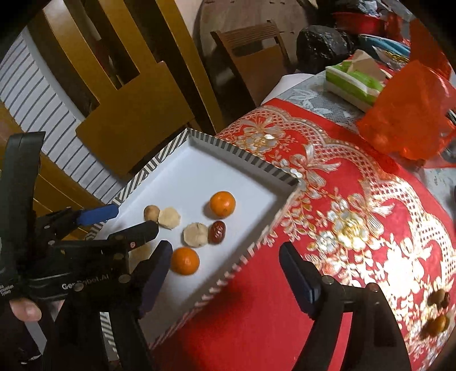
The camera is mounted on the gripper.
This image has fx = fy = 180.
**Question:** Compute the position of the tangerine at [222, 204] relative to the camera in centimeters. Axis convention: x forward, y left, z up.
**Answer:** [20.9, 0.3, -0.9]

